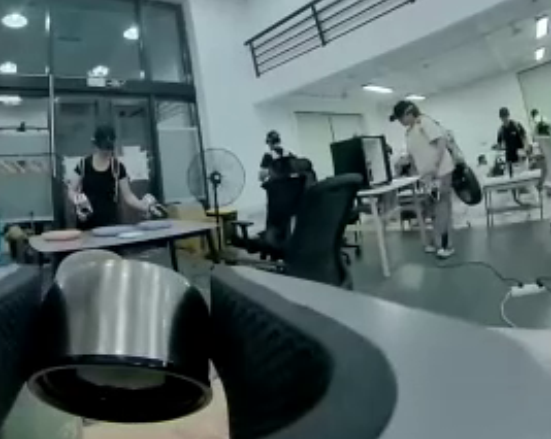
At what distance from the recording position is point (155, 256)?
14.039ft

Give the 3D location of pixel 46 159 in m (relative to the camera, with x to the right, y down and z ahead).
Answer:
(-2.883, -0.633, 3.244)

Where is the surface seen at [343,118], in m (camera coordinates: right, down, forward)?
(1.804, -2.408, 8.075)

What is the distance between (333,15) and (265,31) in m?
1.403

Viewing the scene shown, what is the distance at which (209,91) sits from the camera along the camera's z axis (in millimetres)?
4971

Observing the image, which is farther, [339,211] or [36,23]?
[36,23]

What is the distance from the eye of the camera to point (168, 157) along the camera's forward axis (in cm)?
470.1

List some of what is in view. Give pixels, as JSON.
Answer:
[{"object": "steel lid", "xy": [114, 330]}]

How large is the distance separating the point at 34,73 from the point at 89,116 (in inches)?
41.43

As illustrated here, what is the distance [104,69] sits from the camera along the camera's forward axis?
3.820m

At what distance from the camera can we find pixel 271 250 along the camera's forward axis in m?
2.804

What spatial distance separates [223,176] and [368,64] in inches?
105.33

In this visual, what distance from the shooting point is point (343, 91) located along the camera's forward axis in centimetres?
590.7

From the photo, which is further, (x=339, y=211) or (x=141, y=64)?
(x=141, y=64)

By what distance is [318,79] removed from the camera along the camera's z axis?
4.864 meters

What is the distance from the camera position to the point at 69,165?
11.489ft

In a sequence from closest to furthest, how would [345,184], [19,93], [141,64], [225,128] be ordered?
[345,184] → [19,93] → [141,64] → [225,128]

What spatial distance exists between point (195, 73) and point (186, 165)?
5.467 feet
